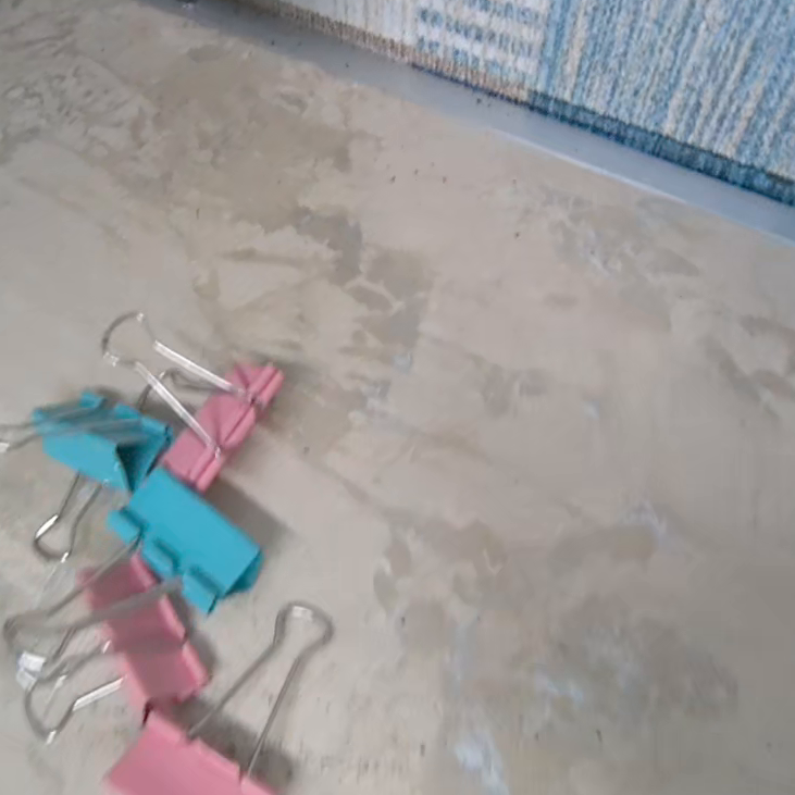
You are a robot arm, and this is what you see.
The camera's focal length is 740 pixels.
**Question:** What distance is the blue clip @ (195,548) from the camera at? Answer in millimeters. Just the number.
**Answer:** 258

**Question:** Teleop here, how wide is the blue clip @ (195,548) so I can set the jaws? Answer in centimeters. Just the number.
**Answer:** 2.9

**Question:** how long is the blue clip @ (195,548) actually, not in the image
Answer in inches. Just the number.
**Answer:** 2.1

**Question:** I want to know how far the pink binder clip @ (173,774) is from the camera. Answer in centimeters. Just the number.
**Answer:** 23.2

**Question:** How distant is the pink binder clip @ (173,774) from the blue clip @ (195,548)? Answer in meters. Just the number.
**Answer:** 0.070

